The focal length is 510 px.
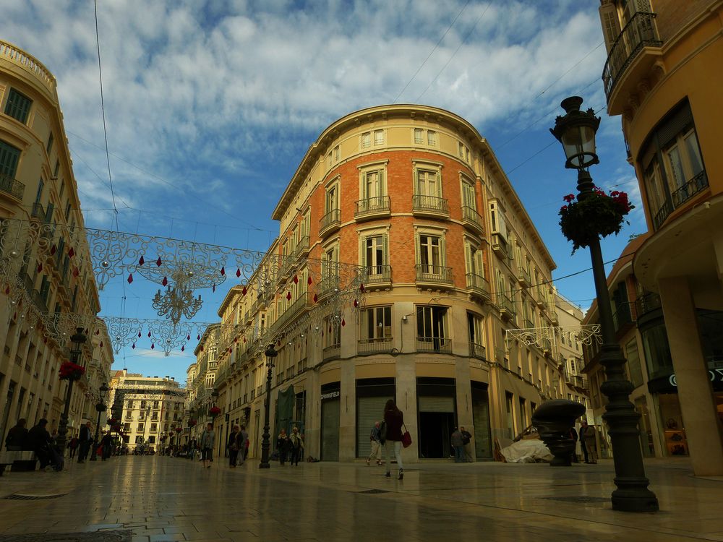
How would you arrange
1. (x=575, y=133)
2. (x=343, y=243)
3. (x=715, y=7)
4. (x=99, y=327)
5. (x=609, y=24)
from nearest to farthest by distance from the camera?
(x=575, y=133) → (x=715, y=7) → (x=609, y=24) → (x=99, y=327) → (x=343, y=243)

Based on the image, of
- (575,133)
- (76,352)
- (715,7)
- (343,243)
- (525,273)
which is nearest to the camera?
(575,133)

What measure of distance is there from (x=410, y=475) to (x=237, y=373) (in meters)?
40.7

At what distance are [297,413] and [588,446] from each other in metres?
16.8

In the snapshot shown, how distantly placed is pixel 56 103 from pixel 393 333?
69.7ft

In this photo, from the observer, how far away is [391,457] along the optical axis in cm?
2339

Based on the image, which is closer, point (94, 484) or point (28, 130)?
point (94, 484)

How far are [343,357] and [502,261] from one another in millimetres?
13057

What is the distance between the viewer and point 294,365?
32.4m

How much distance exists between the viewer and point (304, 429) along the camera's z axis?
28734mm

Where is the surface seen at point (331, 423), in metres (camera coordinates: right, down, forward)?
(-1.53, 7.81, 25.97)

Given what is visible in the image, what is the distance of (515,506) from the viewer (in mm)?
5797

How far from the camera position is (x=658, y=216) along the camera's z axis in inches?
437

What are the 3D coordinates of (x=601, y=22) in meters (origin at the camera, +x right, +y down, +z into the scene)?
(6.15, -6.37, 13.00)

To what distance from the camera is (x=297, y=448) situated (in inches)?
858

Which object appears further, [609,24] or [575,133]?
[609,24]

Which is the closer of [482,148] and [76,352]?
[76,352]

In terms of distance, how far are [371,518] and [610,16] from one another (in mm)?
13396

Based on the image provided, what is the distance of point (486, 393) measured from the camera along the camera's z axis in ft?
86.8

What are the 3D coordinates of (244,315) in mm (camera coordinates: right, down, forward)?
(-11974, 4532, 51812)

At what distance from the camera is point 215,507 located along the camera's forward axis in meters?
5.93

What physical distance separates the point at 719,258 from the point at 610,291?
77.2ft

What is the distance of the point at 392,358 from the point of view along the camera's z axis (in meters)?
24.6
